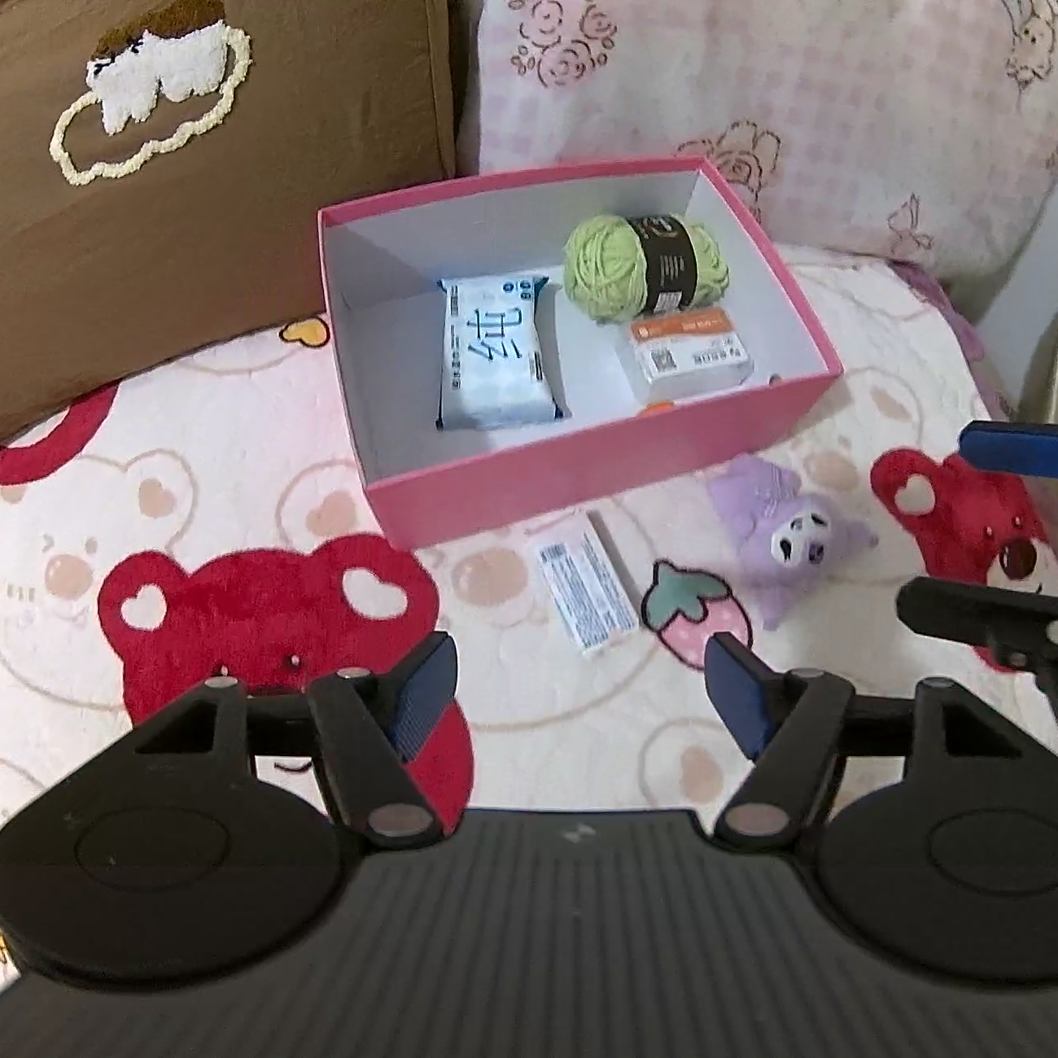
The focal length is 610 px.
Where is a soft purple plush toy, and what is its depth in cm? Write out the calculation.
Location: (788, 538)
Edges: (727, 470), (818, 580)
Size in the image = sqrt((818 - 727)^2 + (580 - 470)^2) = 143 px
True size: about 9.4 cm
Distance from the camera = focal length * true size / size in the image = 610 * 9.4 / 143 = 40.1 cm
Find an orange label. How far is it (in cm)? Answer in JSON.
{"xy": [706, 321], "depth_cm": 43.2}
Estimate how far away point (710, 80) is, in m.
0.344
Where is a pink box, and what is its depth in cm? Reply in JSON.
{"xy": [435, 487], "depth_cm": 29.5}
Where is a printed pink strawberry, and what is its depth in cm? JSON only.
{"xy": [688, 604], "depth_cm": 38.6}
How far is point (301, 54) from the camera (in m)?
0.251
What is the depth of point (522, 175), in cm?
36.4
